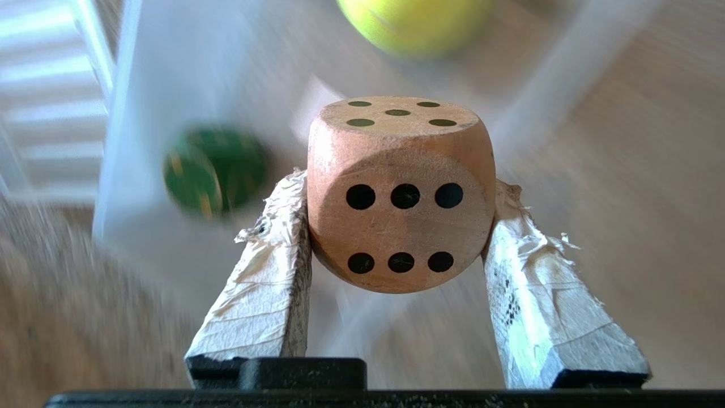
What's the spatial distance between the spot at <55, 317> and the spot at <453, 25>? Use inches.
21.6

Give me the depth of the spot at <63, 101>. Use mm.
312

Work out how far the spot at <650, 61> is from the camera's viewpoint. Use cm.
17.9

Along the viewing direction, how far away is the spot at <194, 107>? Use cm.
27.4

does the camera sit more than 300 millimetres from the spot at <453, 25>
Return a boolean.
false

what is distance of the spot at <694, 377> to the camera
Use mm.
222

